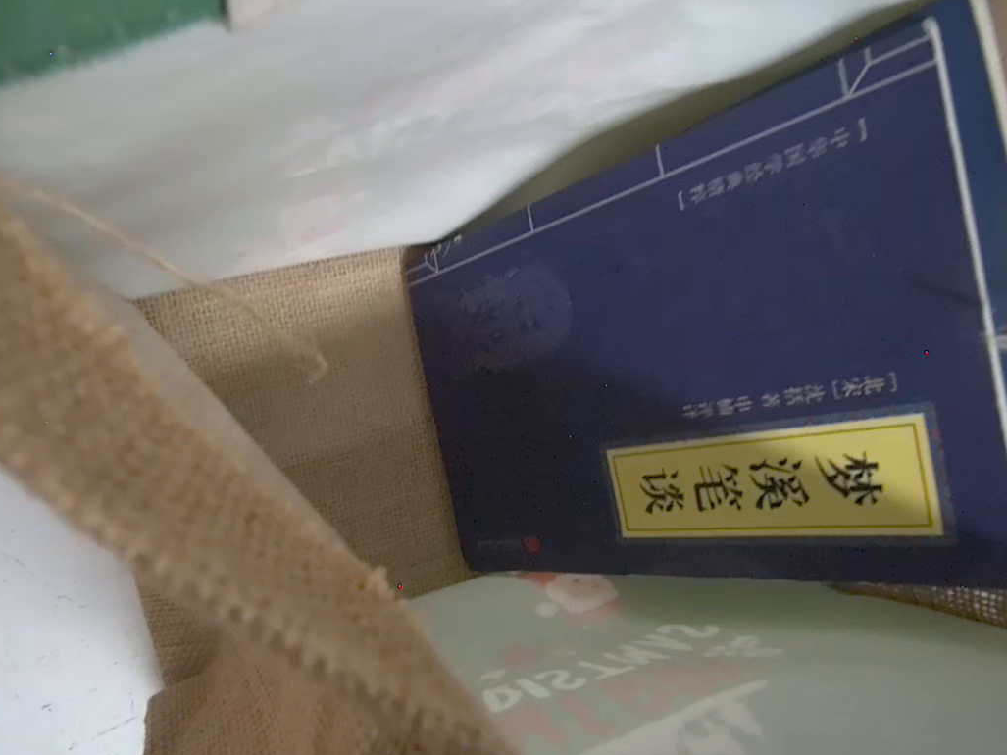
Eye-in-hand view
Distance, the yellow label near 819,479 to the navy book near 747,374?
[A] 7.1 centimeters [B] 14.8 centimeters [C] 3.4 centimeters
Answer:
[C] 3.4 centimeters
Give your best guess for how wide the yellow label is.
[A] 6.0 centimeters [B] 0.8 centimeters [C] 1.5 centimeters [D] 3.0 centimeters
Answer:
[D] 3.0 centimeters
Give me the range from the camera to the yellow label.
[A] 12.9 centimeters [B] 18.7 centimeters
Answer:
[B] 18.7 centimeters
